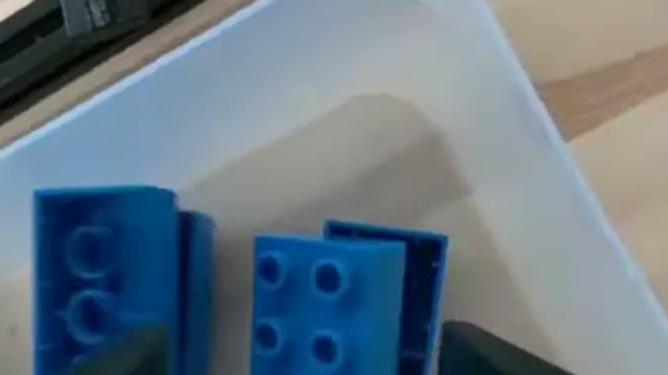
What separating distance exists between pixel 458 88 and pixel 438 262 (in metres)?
0.061

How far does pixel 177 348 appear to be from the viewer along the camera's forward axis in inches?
6.39

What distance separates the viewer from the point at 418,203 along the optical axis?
0.195 meters

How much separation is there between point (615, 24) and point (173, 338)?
0.496 ft

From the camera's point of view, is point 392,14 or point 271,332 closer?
point 271,332

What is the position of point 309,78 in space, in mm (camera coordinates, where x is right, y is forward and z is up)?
(-8, 188, 31)

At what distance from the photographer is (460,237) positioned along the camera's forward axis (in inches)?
7.56

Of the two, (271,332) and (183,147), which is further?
(183,147)

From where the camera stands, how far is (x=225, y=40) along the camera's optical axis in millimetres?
142

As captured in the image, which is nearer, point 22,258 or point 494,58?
point 494,58

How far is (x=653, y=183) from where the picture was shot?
0.189 m

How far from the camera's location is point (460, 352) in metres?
0.099

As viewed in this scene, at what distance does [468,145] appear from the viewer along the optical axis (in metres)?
0.196

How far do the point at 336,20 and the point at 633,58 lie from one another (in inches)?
3.51

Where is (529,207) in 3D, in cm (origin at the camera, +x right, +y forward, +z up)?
(5.5, 19.1, -0.6)

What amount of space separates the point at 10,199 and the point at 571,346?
0.159 metres

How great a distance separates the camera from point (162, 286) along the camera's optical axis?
15.6 centimetres
